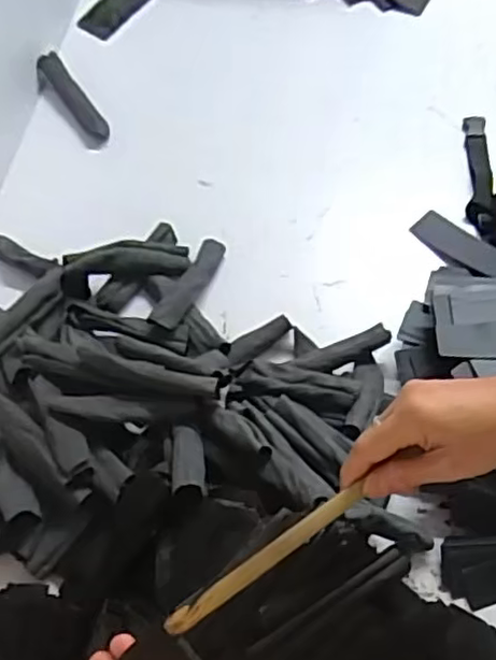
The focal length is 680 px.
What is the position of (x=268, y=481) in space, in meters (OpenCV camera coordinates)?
(0.021, 0.155, 0.675)

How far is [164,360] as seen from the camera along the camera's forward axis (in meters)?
0.789

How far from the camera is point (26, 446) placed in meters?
0.761

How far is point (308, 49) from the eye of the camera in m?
1.116

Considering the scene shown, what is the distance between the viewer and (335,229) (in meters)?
0.953

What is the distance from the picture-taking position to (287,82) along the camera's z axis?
3.523ft

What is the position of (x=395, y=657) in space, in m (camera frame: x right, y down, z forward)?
(0.120, 0.269, 0.504)

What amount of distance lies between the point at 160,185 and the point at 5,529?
51.5 cm

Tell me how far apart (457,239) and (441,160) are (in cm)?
13.0

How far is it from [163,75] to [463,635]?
898 millimetres

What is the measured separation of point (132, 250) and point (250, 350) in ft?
0.642

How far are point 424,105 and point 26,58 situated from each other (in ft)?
1.847

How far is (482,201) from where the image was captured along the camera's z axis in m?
0.930

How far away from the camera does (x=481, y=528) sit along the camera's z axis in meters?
0.675

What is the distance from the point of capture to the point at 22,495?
0.744 metres

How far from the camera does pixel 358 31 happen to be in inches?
44.82

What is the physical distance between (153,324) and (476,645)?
1.705ft

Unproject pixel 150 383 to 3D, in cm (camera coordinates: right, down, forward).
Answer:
(-10.1, 6.4, 75.3)
